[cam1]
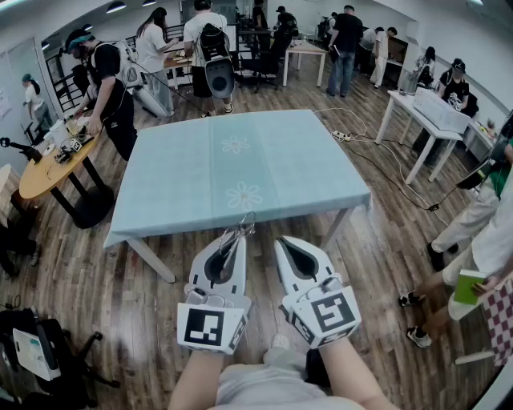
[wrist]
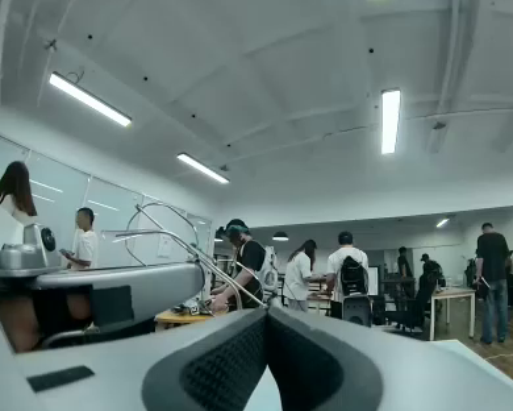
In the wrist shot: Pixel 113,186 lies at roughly 3.22 meters from the camera.
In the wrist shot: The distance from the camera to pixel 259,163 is 4.83 meters.
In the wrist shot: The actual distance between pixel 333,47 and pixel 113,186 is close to 4.05 meters.
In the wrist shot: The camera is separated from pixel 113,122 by 3.24 meters.
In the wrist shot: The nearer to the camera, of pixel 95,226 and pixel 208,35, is pixel 208,35.
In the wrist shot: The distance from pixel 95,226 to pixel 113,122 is 1.94 meters.
